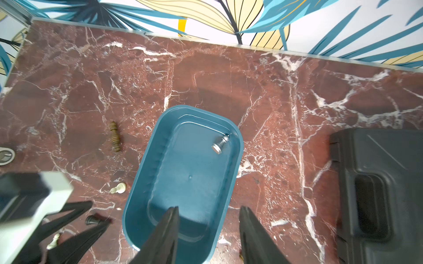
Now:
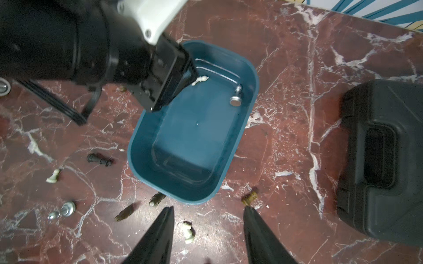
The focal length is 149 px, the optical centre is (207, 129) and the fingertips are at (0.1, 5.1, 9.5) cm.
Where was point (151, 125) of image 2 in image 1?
[146, 183]
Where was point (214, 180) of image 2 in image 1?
[210, 236]
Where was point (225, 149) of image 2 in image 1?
[219, 202]
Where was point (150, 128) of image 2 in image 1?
[144, 187]
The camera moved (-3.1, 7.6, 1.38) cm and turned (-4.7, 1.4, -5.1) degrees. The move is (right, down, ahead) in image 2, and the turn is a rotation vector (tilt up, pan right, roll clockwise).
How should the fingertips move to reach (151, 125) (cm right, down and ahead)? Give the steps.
In image 1: (146, 183)
Lens distortion: small, but non-square pixels can throw off triangulation
Depth by eye ≈ 28.8 cm
Right of the camera = (x − centre x) × depth / focal length = (151 − 207) × 28.8 / 149 = -10.8 cm
Down from the camera = (y − centre y) × depth / focal length = (125 − 129) × 28.8 / 149 = -0.8 cm
Offset = (right, down, depth) − fingertips = (-10.8, -0.8, 28.8) − (0.1, 5.1, 9.5) = (-10.9, -5.9, 19.3) cm
Between the fingers? no
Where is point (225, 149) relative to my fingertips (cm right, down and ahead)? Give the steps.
In image 1: (219, 202)
Lens distortion: small, but non-square pixels can throw off triangulation
Depth by eye ≈ 29.3 cm
Right of the camera ≈ 3.6 cm
Down from the camera ≈ 3.6 cm
Offset = (right, down, depth) − fingertips = (3.6, 3.6, 29.3) − (0.1, 5.1, 9.5) = (3.5, -1.5, 19.8) cm
Between the fingers? no
